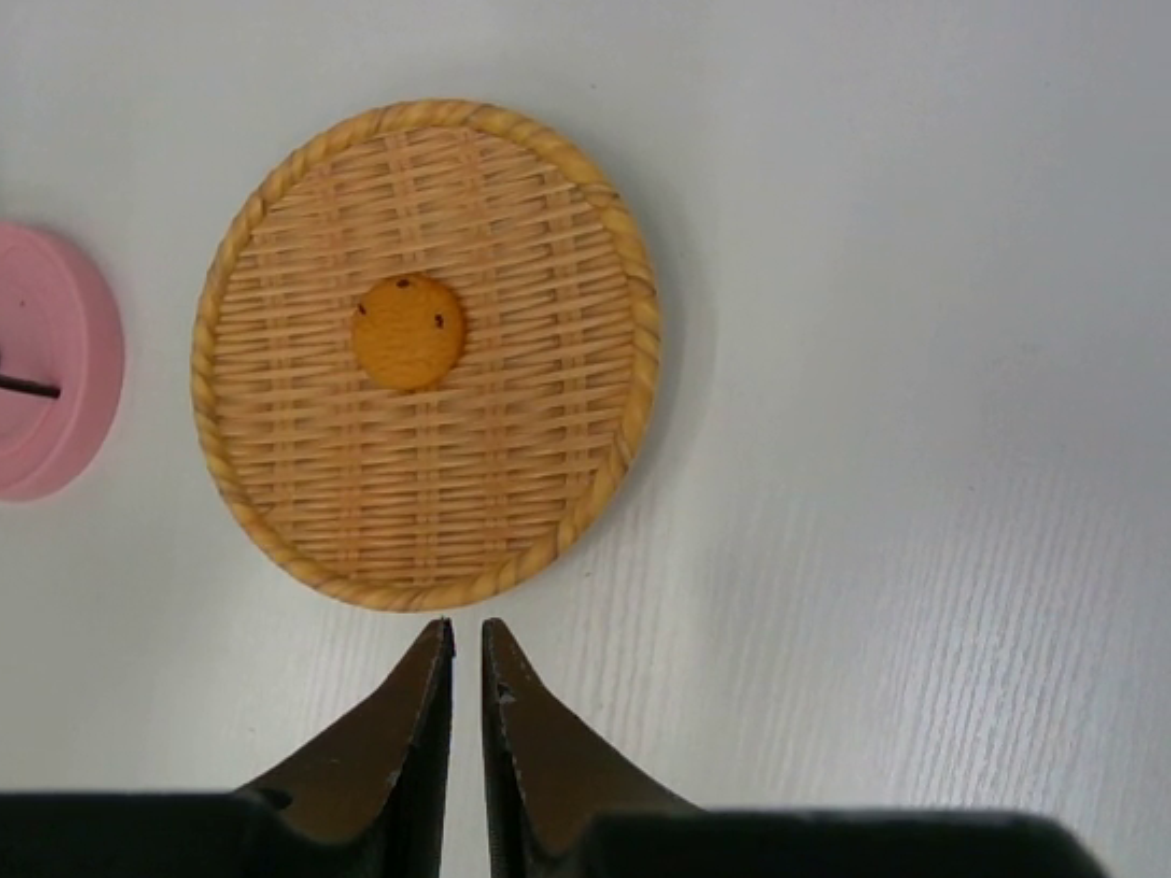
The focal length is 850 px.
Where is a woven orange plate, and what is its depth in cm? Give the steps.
Location: (399, 500)
Edge pixels: (425, 102), (425, 607)
Size in the image = 607 − 102 = 505 px
True size ≈ 17.4 cm
Depth = focal length × true size ÷ size in the image = 850 × 17.4 ÷ 505 = 29.3 cm
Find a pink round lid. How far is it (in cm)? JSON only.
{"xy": [5, 306], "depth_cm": 36.3}
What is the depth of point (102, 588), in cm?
36.5
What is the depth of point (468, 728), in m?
0.308
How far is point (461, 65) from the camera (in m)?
0.308
